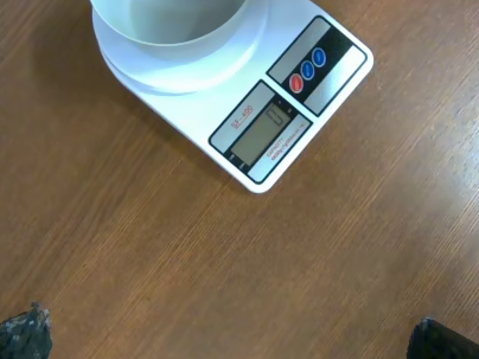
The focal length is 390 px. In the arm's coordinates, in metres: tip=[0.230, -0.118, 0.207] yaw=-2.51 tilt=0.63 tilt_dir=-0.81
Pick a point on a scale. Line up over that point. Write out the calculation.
Scale: pixel (249, 97)
Spot straight below the gripper: (257, 287)
Error right in the picture ≈ -0.006 m
Error up in the picture ≈ 0.151 m
Picture right, in the arm's axes = (cos(yaw), sin(yaw)) = (cos(-2.51), sin(-2.51)) = (-0.807, -0.590)
Picture up, in the arm's axes = (-sin(yaw), cos(yaw)) = (0.590, -0.807)
Move = error right × picture right + error up × picture up = -0.006 × (-0.807, -0.590) + 0.151 × (0.590, -0.807) = (0.094, -0.118) m
New position = tip + move = (0.230, -0.118) + (0.094, -0.118) = (0.324, -0.236) m
Distance to move = √(0.094² + (-0.118)²) = 0.151 m
Lined up to begin with (within 0.02 m)? 0.151 ≥ 0.02, so no
